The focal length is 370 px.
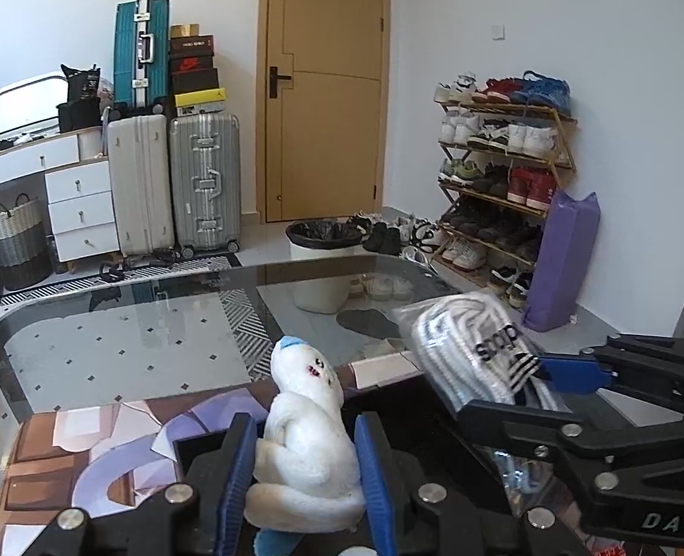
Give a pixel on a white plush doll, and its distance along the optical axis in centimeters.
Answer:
(302, 439), 10.1 centimeters

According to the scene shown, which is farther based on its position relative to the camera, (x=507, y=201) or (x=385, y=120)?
(x=385, y=120)

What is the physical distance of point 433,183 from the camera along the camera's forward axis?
1.970 m

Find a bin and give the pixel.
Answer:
(321, 249)

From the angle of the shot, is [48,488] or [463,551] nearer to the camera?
[463,551]

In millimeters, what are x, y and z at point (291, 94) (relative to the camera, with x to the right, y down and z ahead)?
(-261, -1058, 1911)

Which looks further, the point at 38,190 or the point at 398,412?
the point at 38,190

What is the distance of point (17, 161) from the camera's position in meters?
1.065

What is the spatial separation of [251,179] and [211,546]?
2107 mm

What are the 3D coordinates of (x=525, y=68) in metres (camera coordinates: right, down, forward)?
(0.805, -0.929, 1.275)

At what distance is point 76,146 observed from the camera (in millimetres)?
1193

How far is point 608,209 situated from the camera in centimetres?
109.6

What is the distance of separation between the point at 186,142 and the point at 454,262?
1.293m

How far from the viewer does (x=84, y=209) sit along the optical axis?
1307 mm

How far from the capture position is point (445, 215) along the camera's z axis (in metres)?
1.661

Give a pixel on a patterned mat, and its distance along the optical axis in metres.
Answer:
(81, 456), 0.176 metres

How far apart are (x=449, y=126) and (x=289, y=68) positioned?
3.256 feet

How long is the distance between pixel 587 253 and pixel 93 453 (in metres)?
1.465

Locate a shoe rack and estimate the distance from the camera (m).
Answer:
[501, 180], 1.374 m

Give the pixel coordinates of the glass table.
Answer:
(99, 342)

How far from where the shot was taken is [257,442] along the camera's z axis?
0.103 meters

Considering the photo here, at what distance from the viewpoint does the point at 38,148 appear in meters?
1.101
